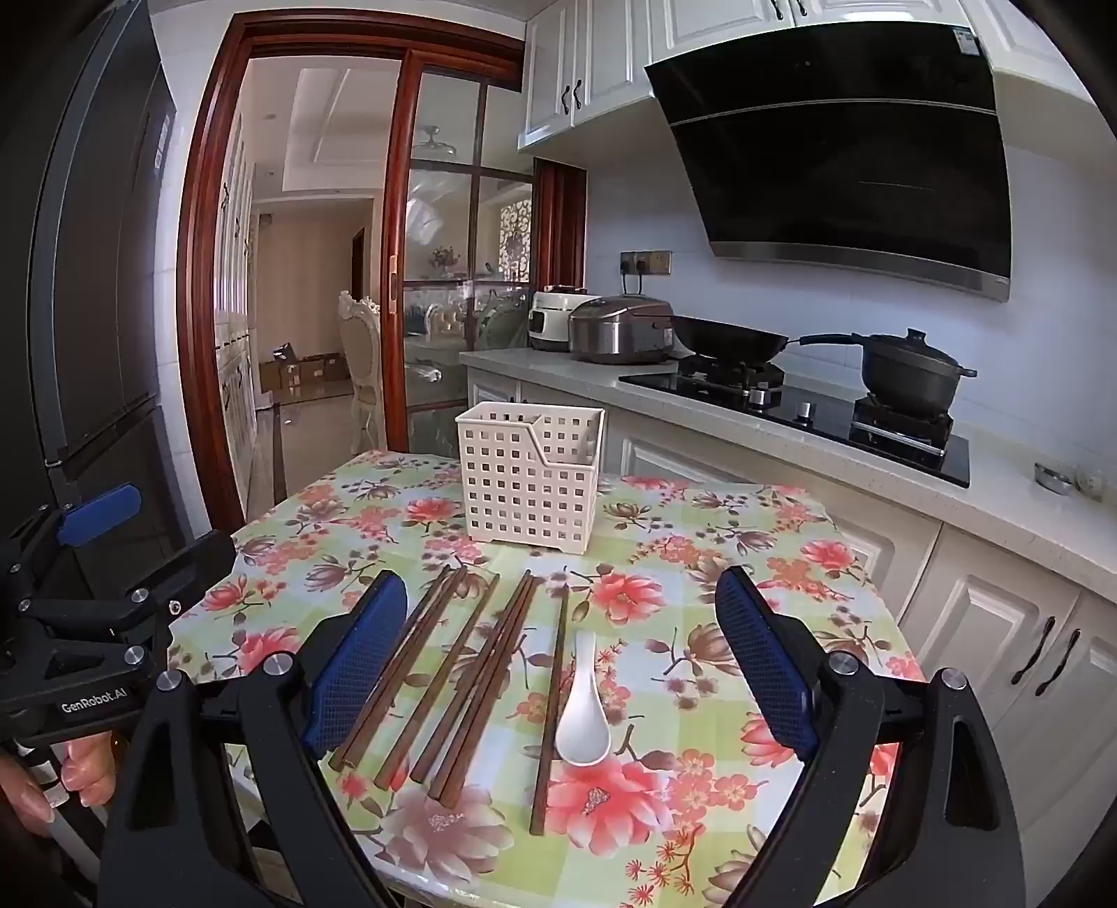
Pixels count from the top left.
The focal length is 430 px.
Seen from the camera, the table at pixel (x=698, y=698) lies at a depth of 28 cm.
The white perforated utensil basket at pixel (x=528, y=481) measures 15 cm across.
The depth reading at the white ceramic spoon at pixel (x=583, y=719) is 26 cm.
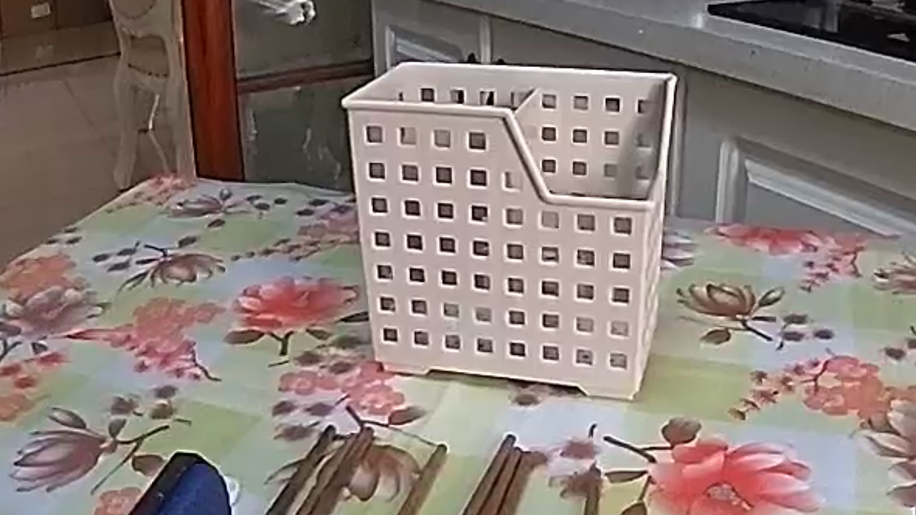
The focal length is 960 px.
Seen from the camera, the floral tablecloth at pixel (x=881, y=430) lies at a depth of 45 cm.
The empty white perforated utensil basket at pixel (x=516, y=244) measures 15 cm across.
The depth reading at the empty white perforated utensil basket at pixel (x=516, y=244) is 45 cm.
